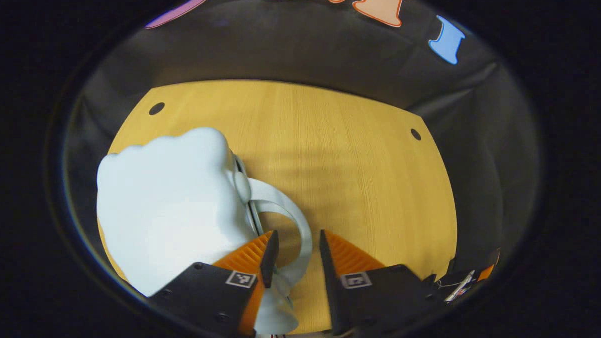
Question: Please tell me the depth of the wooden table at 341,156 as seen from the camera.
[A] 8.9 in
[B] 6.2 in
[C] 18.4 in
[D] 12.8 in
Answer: D

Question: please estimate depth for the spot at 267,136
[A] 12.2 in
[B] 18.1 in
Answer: A

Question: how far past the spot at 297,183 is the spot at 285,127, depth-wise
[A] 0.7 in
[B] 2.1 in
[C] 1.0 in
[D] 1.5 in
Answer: B

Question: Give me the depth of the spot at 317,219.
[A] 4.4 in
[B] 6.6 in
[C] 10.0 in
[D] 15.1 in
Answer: C

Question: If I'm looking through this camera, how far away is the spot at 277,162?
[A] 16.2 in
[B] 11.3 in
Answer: B

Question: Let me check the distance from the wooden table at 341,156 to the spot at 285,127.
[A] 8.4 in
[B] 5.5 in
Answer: B

